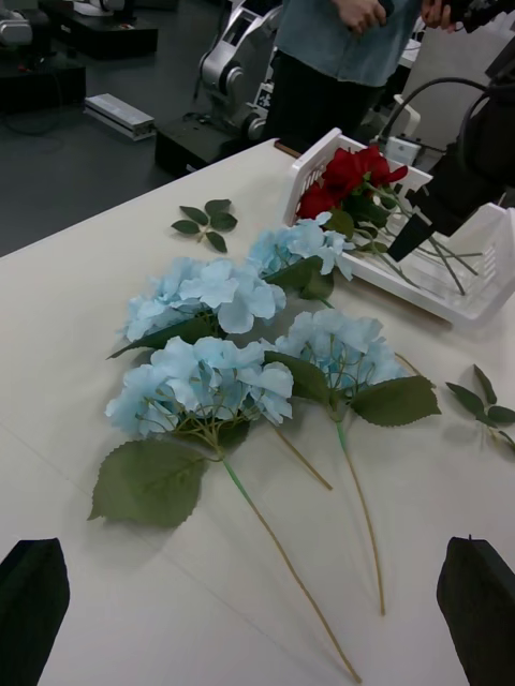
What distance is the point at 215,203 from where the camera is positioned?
0.714m

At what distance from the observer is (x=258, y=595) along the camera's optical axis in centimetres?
33.7

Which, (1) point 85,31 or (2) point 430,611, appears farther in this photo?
(1) point 85,31

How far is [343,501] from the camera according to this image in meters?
0.413

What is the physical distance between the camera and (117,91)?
9.138ft

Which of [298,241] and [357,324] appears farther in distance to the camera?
[298,241]

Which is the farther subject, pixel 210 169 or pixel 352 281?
pixel 210 169

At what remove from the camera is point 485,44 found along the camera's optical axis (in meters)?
1.689

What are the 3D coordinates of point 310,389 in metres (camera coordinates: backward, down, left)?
(-0.453, 0.050, -0.059)

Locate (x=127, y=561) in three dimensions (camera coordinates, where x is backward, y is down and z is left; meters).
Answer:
(-0.330, 0.173, 0.101)

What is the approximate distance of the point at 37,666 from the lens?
8.8 cm

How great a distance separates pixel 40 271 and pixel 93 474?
0.278 metres

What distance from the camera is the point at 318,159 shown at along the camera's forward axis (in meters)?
0.680

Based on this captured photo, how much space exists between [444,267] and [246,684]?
0.693 metres

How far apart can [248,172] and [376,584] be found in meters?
0.736

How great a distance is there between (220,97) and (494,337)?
5.820 feet

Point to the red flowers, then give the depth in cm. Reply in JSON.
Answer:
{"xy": [349, 177], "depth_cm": 67.2}

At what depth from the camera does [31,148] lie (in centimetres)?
206.4
